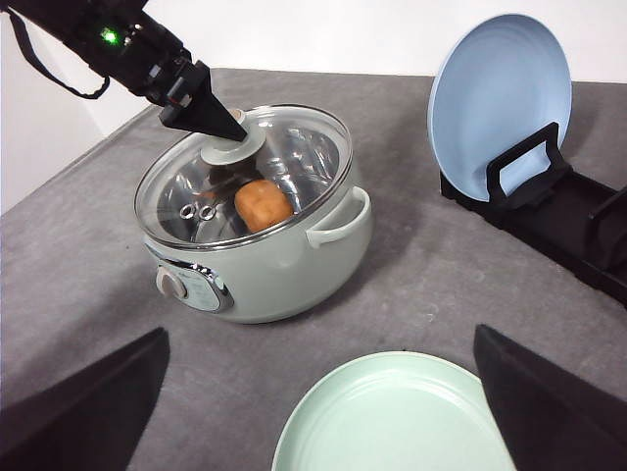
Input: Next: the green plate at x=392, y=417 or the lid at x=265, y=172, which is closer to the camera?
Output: The green plate
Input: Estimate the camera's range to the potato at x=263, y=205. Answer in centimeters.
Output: Approx. 49 centimeters
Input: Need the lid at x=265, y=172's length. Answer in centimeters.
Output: Approx. 23 centimeters
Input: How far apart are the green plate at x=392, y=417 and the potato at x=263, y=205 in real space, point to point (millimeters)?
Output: Approx. 249 millimeters
